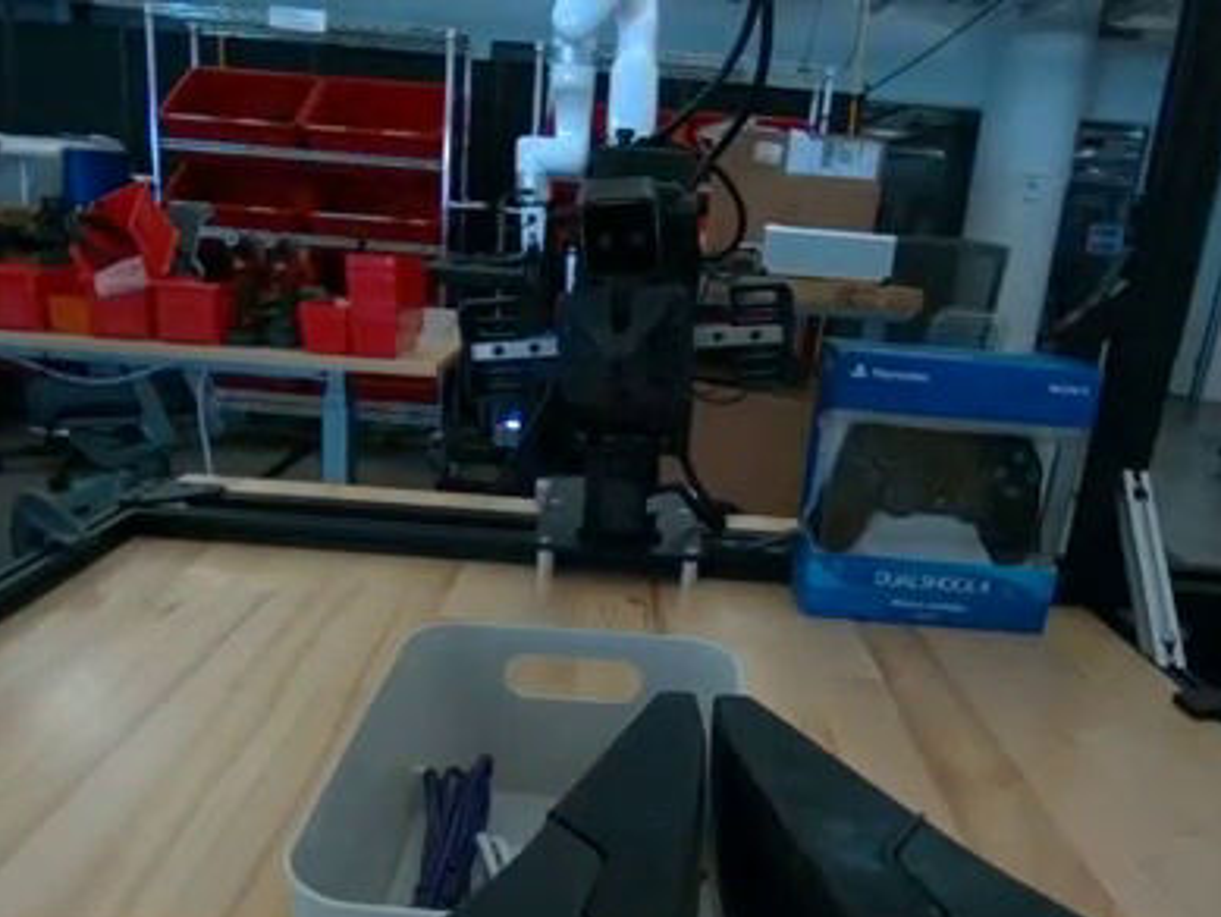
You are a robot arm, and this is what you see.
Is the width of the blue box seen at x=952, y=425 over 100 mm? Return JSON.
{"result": true}
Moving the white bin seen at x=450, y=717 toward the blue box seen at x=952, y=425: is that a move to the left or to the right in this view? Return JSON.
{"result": "right"}
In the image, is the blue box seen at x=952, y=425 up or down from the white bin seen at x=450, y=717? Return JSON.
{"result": "up"}
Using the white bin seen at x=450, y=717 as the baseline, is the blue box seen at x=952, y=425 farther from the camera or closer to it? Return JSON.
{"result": "farther"}
